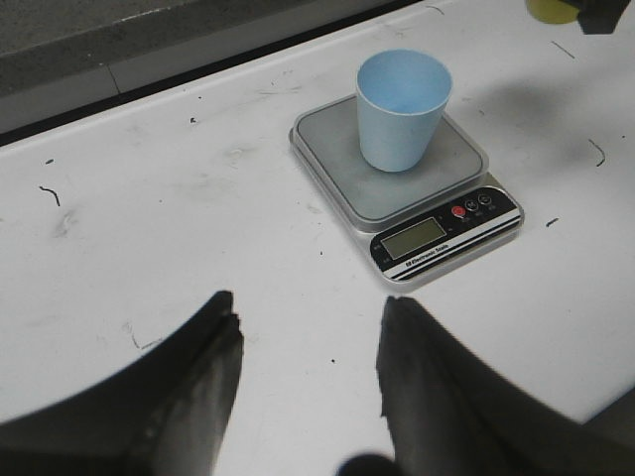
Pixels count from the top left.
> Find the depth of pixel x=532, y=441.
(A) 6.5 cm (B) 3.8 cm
(A) 6.5 cm
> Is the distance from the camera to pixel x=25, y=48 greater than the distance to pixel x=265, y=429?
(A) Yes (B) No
(A) Yes
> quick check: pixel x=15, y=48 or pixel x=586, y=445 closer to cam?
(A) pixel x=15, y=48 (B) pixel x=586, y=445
(B) pixel x=586, y=445
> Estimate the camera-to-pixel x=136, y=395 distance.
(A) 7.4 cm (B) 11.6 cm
(A) 7.4 cm
